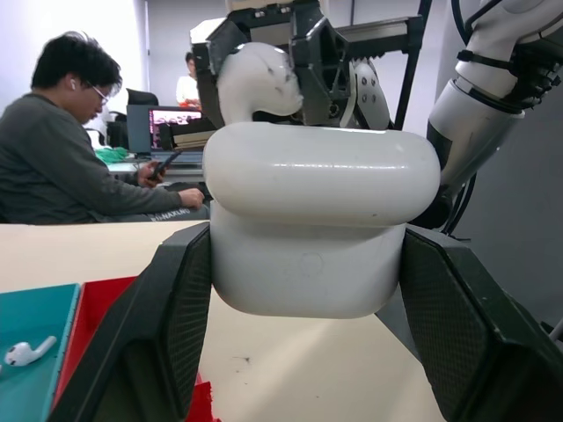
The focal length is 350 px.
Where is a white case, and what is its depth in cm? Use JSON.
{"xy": [321, 219], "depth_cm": 8.0}
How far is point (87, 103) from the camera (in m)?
1.027
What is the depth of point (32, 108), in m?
0.882
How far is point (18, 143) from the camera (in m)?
0.861
